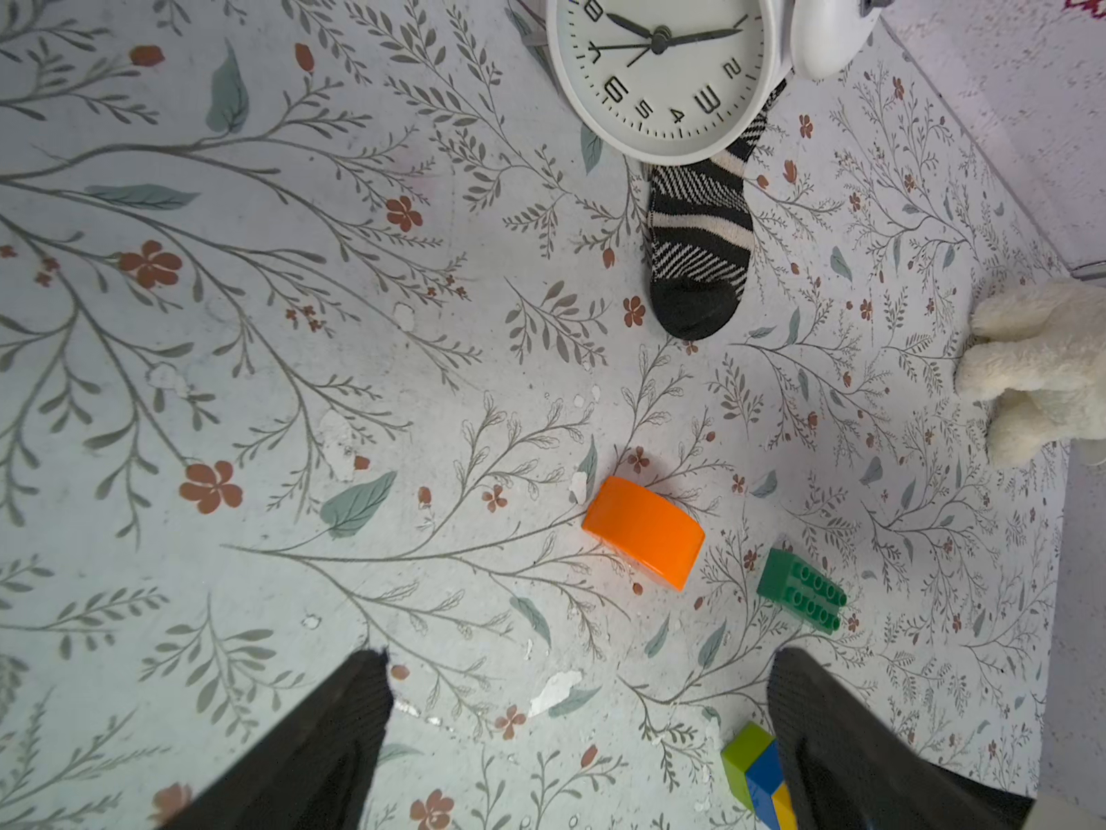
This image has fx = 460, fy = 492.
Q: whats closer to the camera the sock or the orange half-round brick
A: Should be the orange half-round brick.
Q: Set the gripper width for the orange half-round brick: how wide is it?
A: Around 3.1 centimetres, I'd say.
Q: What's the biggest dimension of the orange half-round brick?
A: Around 5.8 centimetres, longest side.
